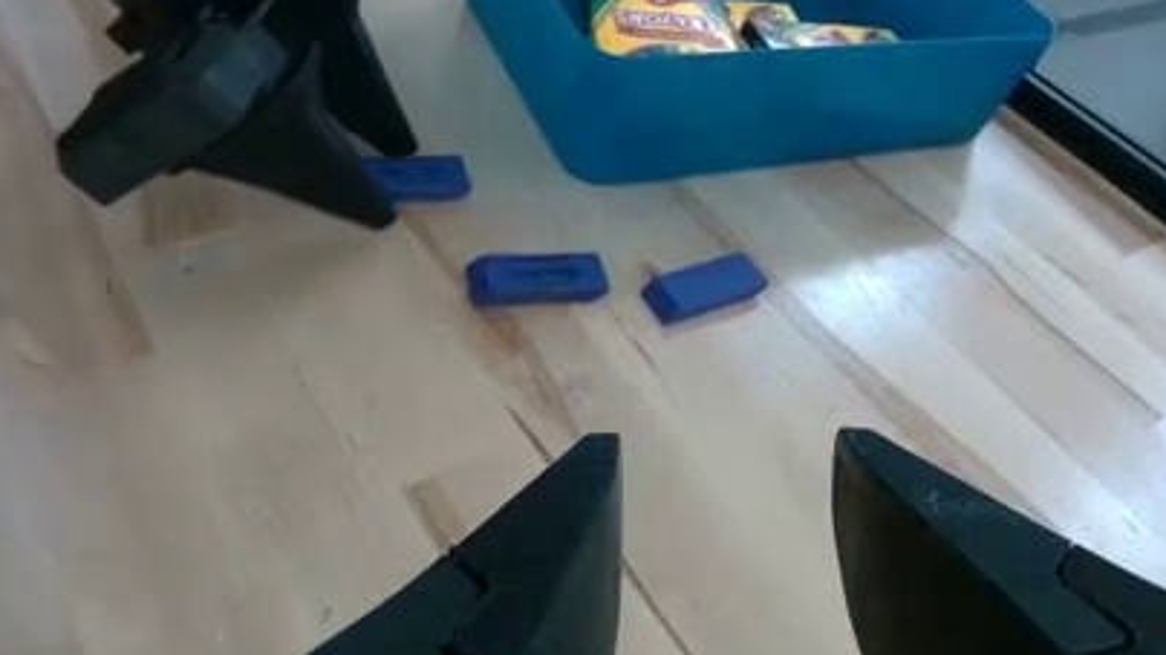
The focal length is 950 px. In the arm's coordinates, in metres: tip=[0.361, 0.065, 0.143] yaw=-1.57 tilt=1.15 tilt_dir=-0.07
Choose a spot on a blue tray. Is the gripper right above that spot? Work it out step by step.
Blue tray: at (731, 85)
Where the gripper would land: below the image
Offset right in the image ≈ 0.035 m
Offset up in the image ≈ 0.277 m
Image right, in the arm's axes = (cos(yaw), sin(yaw)) = (cos(-1.57), sin(-1.57)) = (0.001, -1.000)
Image up, in the arm's axes = (-sin(yaw), cos(yaw)) = (1.000, 0.001)
Move = offset right × image right + offset up × image up = 0.035 × (0.001, -1.000) + 0.277 × (1.000, 0.001) = (0.277, -0.035) m
New position = tip + move = (0.361, 0.065) + (0.277, -0.035) = (0.638, 0.030) m
Length of the move = √(0.277² + (-0.035)²) = 0.279 m
Lined up (within 0.02 m)? 0.279 ≥ 0.02, so no
